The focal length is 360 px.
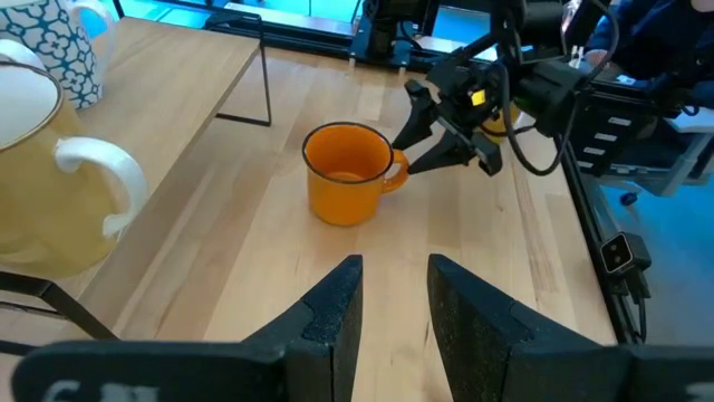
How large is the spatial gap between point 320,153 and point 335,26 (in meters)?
0.49

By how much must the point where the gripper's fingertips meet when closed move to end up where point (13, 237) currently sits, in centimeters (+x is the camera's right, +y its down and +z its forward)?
(-20.2, -0.1, 8.9)

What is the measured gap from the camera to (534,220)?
0.54 meters

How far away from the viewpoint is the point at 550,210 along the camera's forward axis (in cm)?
55.4

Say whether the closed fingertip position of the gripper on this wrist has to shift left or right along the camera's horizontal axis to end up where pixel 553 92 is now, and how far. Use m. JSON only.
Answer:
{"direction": "right", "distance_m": 0.207}

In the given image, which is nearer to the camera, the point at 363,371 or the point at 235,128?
the point at 363,371

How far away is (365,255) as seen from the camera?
0.47m

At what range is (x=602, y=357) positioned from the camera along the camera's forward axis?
0.04 m

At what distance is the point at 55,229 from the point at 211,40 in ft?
1.17

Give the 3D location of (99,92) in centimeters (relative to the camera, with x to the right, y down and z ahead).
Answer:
(-27.6, -11.9, 37.8)

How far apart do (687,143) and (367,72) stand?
74.8 cm

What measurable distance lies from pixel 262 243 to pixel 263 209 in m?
0.06

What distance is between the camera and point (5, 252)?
0.21 meters

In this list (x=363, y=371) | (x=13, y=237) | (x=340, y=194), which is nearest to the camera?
(x=13, y=237)

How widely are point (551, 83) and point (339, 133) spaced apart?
0.847ft

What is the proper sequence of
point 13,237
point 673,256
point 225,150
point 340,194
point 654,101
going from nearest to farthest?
point 13,237 → point 340,194 → point 225,150 → point 654,101 → point 673,256

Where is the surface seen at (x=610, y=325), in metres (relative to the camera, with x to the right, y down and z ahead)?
(0.307, 0.148, 0.438)

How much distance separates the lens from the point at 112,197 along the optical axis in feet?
0.79

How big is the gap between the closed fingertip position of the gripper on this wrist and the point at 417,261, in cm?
36.9

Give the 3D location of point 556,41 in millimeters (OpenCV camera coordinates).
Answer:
(239, -199, 437)

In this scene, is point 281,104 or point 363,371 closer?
point 363,371

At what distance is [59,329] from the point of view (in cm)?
36.5

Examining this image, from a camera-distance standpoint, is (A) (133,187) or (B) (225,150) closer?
(A) (133,187)

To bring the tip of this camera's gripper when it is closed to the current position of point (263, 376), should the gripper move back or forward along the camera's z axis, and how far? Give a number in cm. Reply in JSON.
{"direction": "back", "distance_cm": 7.4}

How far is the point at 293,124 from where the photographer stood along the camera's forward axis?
2.031 feet

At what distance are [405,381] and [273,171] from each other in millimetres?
339

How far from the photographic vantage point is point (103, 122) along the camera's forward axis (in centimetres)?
36.1
